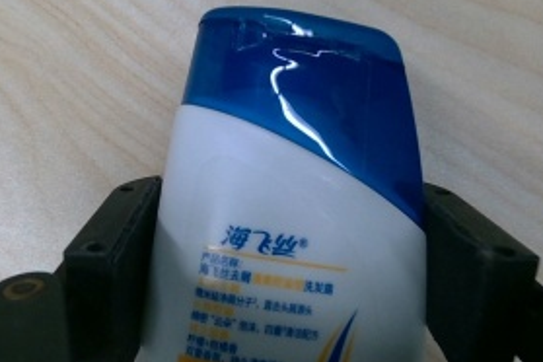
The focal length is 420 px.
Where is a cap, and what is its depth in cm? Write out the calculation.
Pixel: (302, 96)
Edge pixels: (199, 25), (415, 135)
Size in the image = sqrt((415 - 199)^2 + (135 - 25)^2) = 242 px
True size: about 4.0 cm
Distance from the camera = focal length * true size / size in the image = 420 * 4.0 / 242 = 6.9 cm
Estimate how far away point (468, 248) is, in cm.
6.5
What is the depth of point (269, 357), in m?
0.06
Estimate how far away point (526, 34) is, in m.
0.11
